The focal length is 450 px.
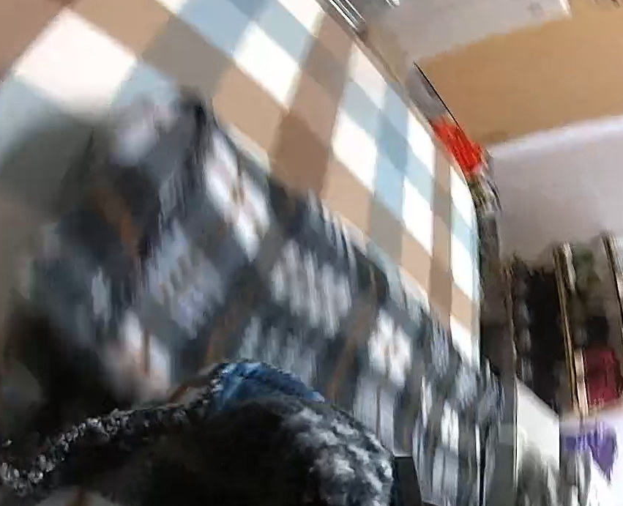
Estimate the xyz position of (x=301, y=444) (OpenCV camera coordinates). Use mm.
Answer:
(-3, 42, 94)

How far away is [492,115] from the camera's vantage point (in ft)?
6.847

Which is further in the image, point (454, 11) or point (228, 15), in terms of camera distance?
point (454, 11)

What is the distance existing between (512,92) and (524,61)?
0.203 metres

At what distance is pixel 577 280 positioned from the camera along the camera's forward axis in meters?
1.468

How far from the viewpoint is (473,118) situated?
84.04 inches

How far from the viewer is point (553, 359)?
4.617 feet

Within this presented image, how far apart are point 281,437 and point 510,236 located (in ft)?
6.978

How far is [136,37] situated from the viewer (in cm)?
22.0

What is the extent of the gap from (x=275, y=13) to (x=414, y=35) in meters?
1.081

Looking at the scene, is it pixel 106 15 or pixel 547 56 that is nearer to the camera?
pixel 106 15

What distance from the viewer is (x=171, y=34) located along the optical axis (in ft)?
0.798

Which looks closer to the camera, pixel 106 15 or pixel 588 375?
pixel 106 15

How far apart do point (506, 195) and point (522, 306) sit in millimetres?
779

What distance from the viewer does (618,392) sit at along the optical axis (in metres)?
1.189

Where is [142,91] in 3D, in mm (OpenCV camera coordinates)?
(-90, -89, 220)

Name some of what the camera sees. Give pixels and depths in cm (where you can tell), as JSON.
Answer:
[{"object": "plaid jacket", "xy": [247, 292]}, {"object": "checked bed", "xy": [86, 29], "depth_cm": 19.4}]

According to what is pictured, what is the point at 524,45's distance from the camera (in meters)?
1.681
